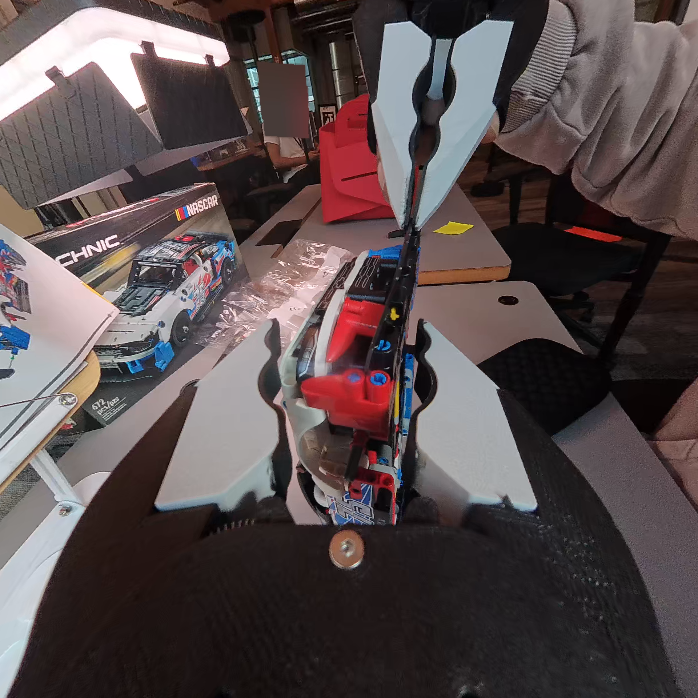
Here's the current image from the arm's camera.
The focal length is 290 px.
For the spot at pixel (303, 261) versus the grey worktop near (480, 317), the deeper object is the spot at pixel (303, 261).
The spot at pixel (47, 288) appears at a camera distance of 13.0 inches.
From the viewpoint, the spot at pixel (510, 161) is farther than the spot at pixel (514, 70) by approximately 158.0 inches.
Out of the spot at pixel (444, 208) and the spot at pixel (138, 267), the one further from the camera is the spot at pixel (444, 208).
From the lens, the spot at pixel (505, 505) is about 2.4 inches away.
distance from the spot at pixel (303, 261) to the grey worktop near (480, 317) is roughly 15.3 inches
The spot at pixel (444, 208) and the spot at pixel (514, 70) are 36.5 inches apart.
